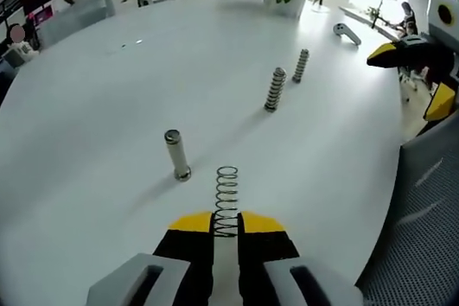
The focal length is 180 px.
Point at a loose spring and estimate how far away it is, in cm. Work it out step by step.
Position in the image: (226, 199)
Opposite edges: (215, 201), (237, 201)
Size in pixels = 237 − 215 = 22 px
True size ≈ 1.9 cm
Depth = focal length × true size ÷ size in pixels = 180 × 1.9 ÷ 22 = 15.5 cm
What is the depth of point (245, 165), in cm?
17.9
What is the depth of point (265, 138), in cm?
20.3
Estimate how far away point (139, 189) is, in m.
0.152
